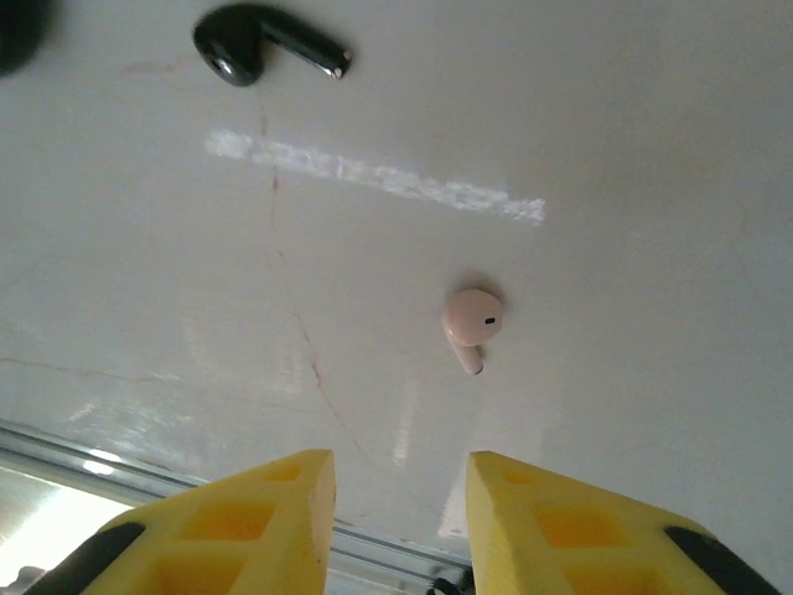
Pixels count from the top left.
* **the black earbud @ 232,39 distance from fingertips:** 9.3 cm.
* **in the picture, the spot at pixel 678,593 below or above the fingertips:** Below.
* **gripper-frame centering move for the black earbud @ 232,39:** 3.5 cm left, then 7.6 cm up.
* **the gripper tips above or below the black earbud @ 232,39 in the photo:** Below.
